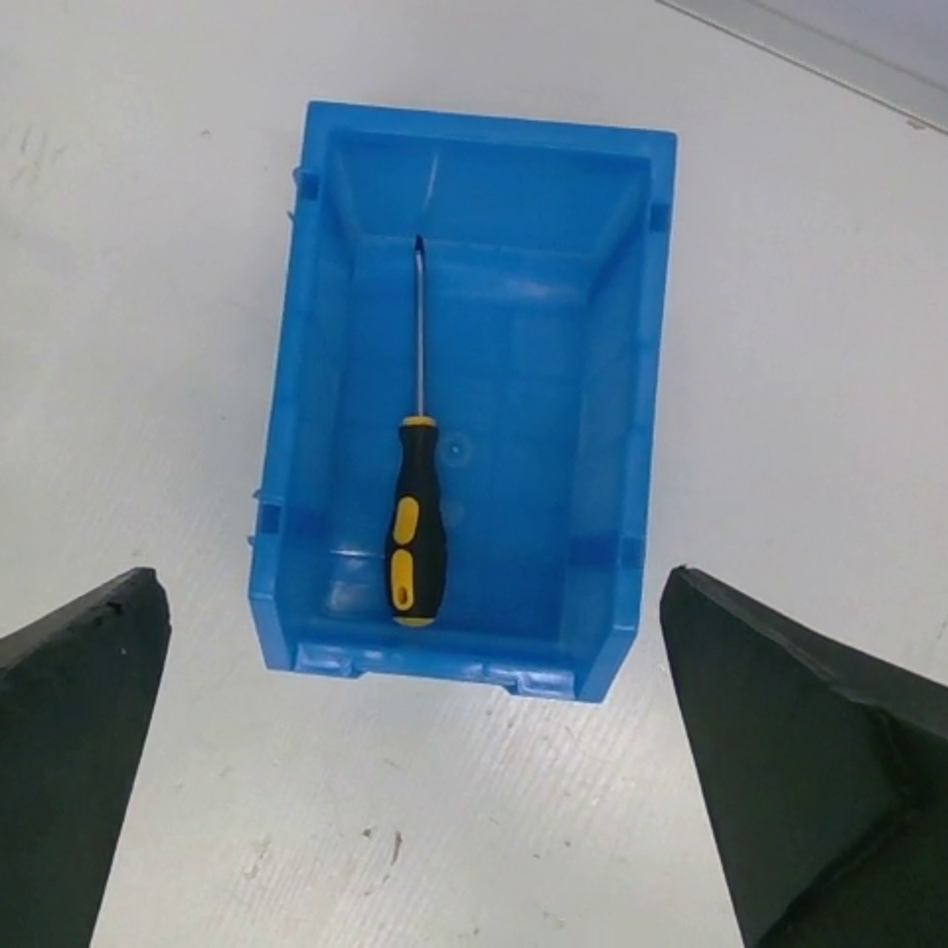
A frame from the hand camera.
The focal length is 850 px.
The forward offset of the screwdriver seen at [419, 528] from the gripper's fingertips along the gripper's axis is 6.4 in.
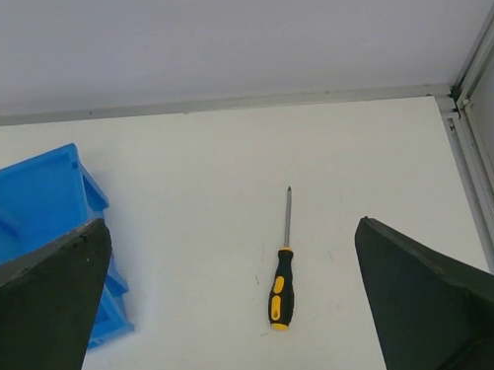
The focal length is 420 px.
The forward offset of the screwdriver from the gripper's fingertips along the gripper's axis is 5.0 in.
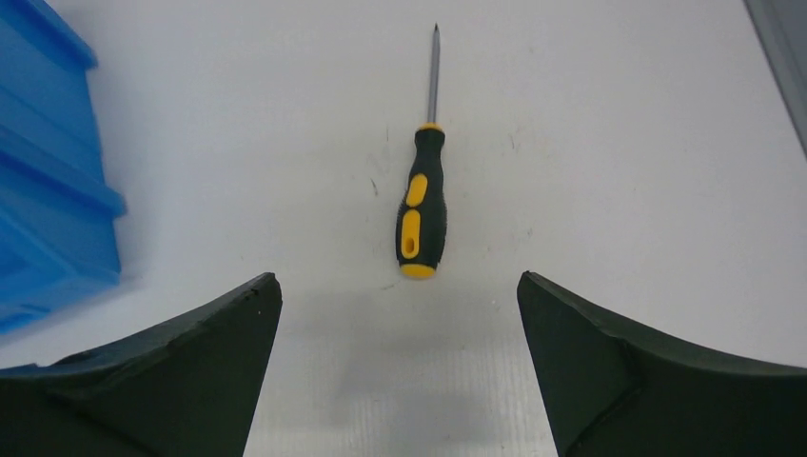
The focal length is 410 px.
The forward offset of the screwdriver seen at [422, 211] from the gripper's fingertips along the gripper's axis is 3.1 in.
